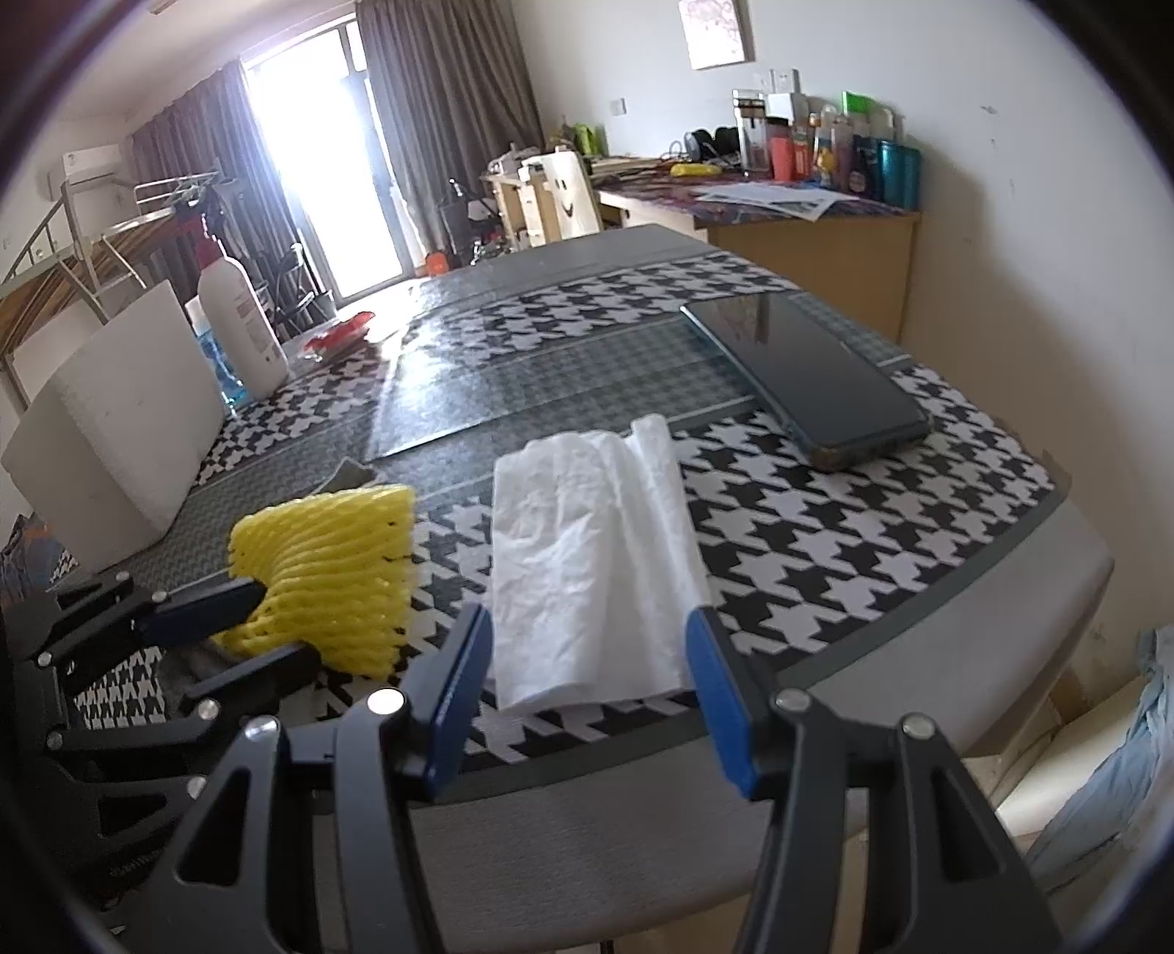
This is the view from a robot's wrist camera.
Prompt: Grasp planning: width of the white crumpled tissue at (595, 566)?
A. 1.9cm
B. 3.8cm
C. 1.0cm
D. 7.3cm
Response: D

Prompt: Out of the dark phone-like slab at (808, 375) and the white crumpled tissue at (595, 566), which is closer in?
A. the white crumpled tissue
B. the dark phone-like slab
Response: A

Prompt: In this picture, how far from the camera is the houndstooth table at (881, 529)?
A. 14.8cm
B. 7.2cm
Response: A

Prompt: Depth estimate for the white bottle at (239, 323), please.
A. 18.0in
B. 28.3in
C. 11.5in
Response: C

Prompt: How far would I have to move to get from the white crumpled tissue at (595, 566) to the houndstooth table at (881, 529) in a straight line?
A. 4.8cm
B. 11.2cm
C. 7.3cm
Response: B

